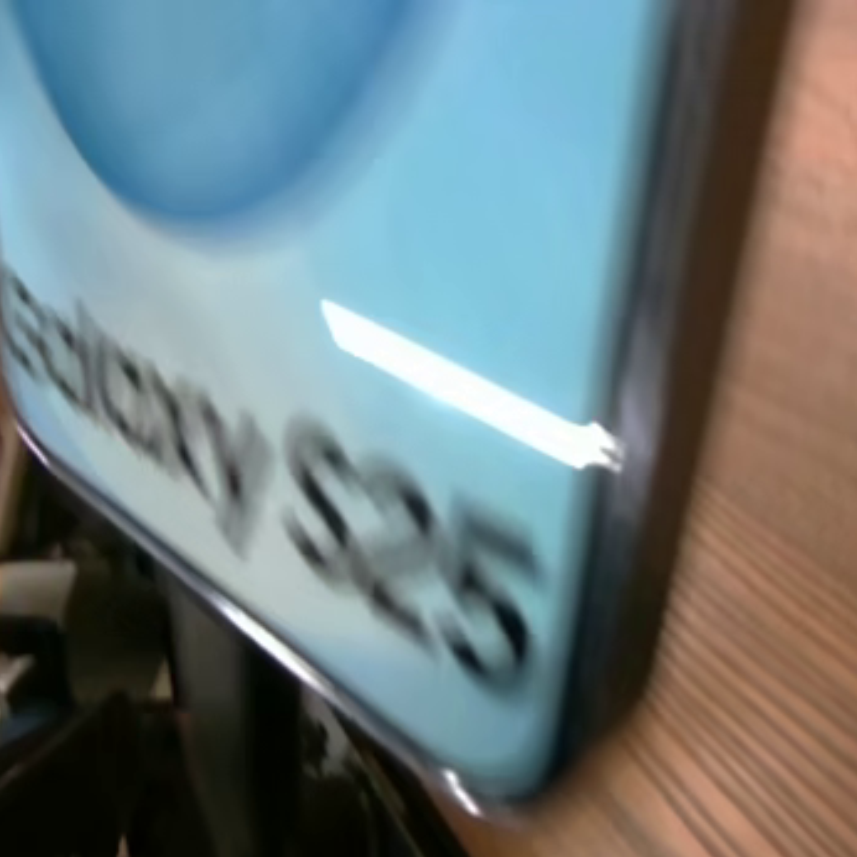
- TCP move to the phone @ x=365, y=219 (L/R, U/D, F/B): left: 7 millimetres, then up: 65 millimetres, then back: 33 millimetres
